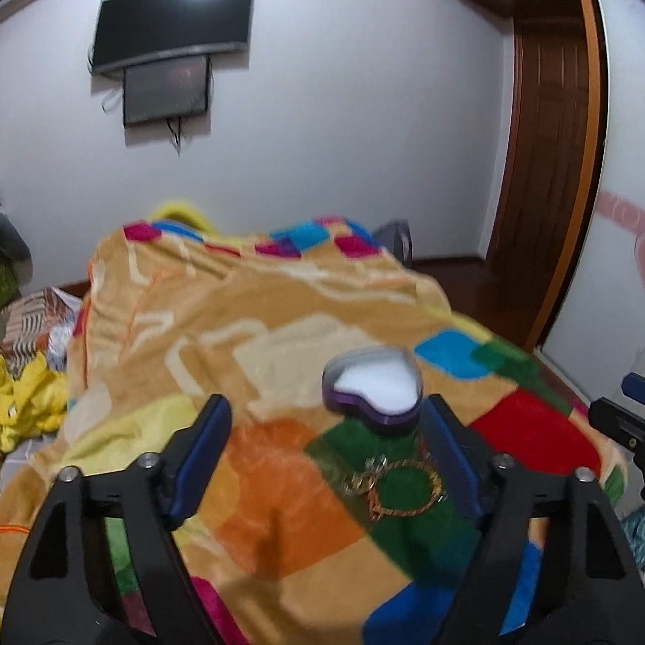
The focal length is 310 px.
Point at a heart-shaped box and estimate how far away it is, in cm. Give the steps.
Location: (372, 390)
Opposite edges: (321, 390), (422, 390)
Span in the image = 422 - 321 = 101 px
Physical span: about 10.2 cm
Depth = focal length * physical span / span in the image = 310 * 10.2 / 101 = 31.3 cm
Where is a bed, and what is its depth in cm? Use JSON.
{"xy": [226, 308], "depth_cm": 42.2}
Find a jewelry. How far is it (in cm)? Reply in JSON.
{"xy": [398, 484], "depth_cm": 22.7}
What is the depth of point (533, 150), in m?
1.418
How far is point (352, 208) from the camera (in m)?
1.600
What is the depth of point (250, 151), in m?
1.249
